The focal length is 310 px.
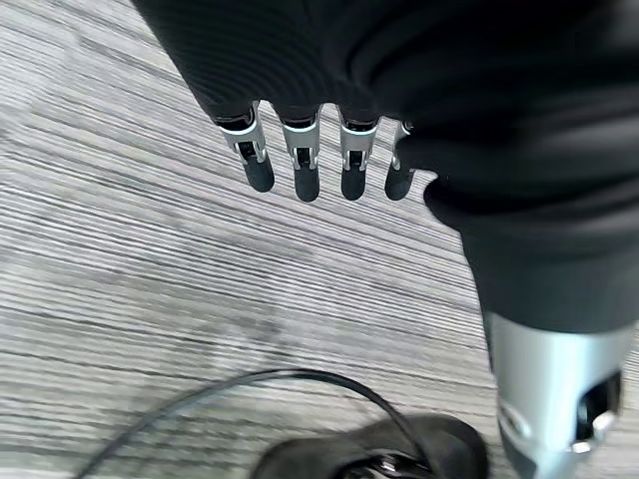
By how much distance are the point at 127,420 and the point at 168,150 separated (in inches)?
8.43

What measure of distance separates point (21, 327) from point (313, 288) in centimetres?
20.3

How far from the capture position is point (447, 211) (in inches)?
2.57

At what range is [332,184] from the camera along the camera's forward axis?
0.340 m

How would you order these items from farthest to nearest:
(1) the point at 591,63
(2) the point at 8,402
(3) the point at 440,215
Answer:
(2) the point at 8,402 > (3) the point at 440,215 > (1) the point at 591,63

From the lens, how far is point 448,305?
348mm

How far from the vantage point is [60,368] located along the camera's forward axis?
7.75 inches

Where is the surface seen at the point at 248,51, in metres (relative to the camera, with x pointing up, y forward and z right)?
(0.045, 0.069, -0.017)

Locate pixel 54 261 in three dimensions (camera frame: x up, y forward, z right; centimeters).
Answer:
(-0.3, 21.5, -18.7)

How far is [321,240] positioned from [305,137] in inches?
7.00

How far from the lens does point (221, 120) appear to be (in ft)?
0.380

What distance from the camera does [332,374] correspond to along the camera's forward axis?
269 millimetres

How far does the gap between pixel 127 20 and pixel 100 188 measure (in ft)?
0.624

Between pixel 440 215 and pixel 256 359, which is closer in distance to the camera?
pixel 440 215

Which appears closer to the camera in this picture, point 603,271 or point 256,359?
point 603,271

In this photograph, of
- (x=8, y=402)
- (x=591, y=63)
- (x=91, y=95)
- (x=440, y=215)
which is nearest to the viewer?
(x=591, y=63)

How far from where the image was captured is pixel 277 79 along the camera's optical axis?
76 mm

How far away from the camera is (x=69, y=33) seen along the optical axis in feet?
0.904

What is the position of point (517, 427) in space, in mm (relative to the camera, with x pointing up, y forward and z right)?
(-41, 75, 46)

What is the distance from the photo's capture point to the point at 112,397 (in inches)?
7.97

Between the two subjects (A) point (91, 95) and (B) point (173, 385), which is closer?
(B) point (173, 385)

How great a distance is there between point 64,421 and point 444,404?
0.985ft

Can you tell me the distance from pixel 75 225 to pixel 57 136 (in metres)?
0.078
